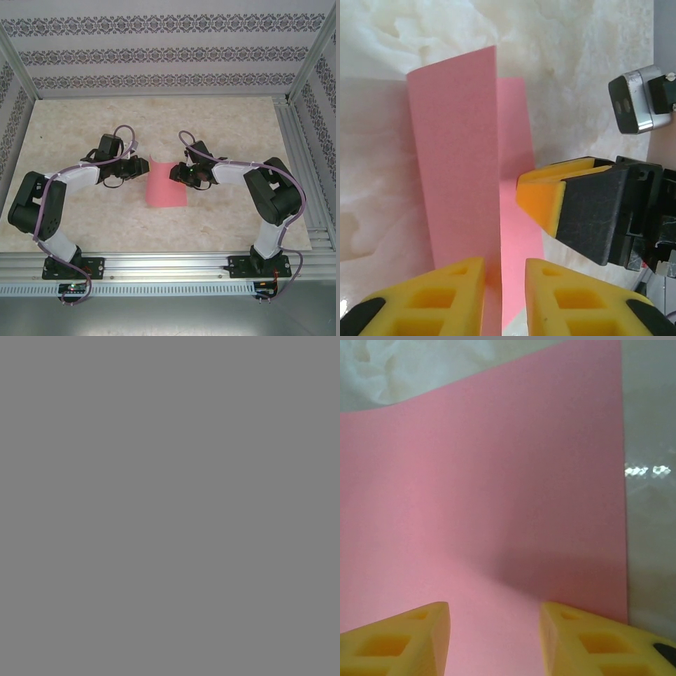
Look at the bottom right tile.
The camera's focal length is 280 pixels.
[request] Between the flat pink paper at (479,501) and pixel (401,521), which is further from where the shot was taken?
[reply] pixel (401,521)
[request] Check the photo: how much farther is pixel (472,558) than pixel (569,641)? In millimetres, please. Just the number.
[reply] 43
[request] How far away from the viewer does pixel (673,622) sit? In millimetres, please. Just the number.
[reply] 73
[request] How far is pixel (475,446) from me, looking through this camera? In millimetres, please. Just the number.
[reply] 97
